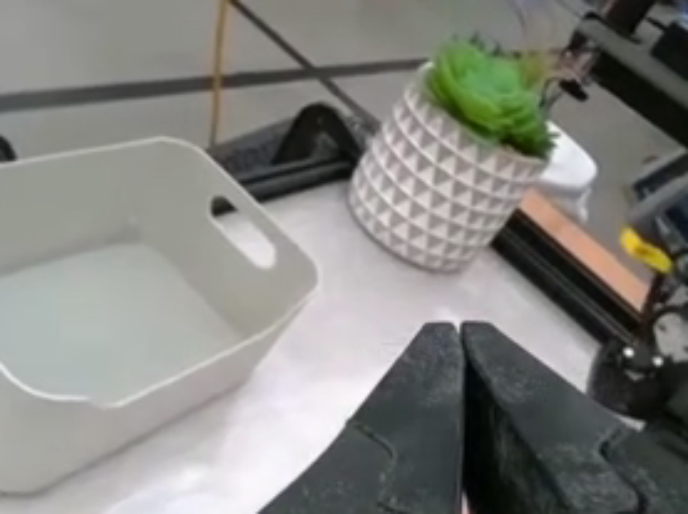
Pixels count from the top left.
If the potted plant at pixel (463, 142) is your reference, is the white bin at pixel (83, 311) up or down in this image?
Down

Left or right: in which direction does the white bin at pixel (83, 311) need to move to be horizontally centred, with the camera kept still?
Right

If the robot picked up the white bin at pixel (83, 311), which horizontal direction would it need to carry it to reach the potted plant?
Right

Is the potted plant small enough across to fit between gripper fingers set to 80 millimetres? Yes or no?
No

